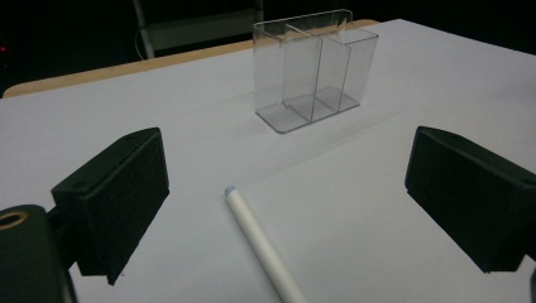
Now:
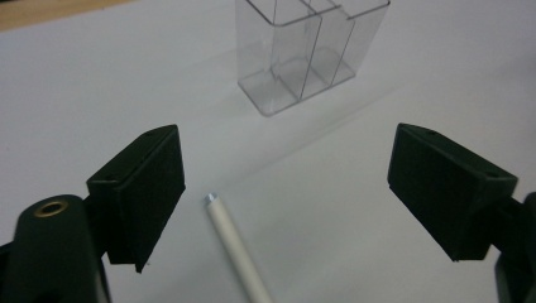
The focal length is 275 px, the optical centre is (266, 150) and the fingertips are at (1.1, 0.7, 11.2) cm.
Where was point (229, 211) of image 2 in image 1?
[247, 202]
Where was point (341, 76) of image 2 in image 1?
[347, 105]
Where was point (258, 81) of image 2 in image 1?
[273, 110]
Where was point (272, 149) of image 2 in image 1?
[287, 158]
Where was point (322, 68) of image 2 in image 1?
[329, 101]
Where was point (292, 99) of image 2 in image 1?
[304, 121]
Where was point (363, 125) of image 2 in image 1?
[371, 140]
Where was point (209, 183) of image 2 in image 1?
[228, 184]
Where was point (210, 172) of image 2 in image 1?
[229, 174]
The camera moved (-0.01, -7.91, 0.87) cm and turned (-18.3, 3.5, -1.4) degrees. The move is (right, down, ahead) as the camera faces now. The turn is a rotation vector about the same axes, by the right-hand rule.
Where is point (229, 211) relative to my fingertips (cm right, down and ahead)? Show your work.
In image 1: (247, 202)
Lens distortion: small
Without the rotation = (247, 202) rotated by (18.3, -3.5, 1.4) degrees = (230, 113)
Disparity in y = 113 − 211 = -98 px
Pixels from centre = 113 − 150 = -37 px
Depth = (focal length × move down − pixels from centre × move ahead) / disparity = (275 × (-7.91) − (-37) × 0.87) / (-98) = (-2175.25 − (-32.19)) / (-98) = -2143.06 / (-98) = 21.9 cm
Right of the camera = (x − centre x) × depth / focal length = (229 − 266) × 21.9 / 275 = -2.9 cm
Down from the camera = (y − centre y) × depth / focal length = (211 − 150) × 21.9 / 275 = 4.9 cm
Offset = (right, down, depth) − fingertips = (-2.9, 4.9, 21.9) − (1.1, 0.7, 11.2) = (-4.0, 4.2, 10.7) cm
Between the fingers? no
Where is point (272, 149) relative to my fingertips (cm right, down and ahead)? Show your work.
In image 1: (287, 158)
Lens distortion: small
Without the rotation = (287, 158) rotated by (18.3, -3.5, 1.4) degrees = (271, 68)
Disparity in y = 68 − 149 = -81 px
Pixels from centre = 68 − 150 = -82 px
Depth = (focal length × move down − pixels from centre × move ahead) / disparity = (275 × (-7.91) − (-82) × 0.87) / (-81) = (-2175.25 − (-71.34)) / (-81) = -2103.91 / (-81) = 26.0 cm
Right of the camera = (x − centre x) × depth / focal length = (272 − 266) × 26.0 / 275 = 0.6 cm
Down from the camera = (y − centre y) × depth / focal length = (149 − 150) × 26.0 / 275 = -0.1 cm
Offset = (right, down, depth) − fingertips = (0.6, -0.1, 26.0) − (1.1, 0.7, 11.2) = (-0.5, -0.8, 14.8) cm
Between the fingers? no
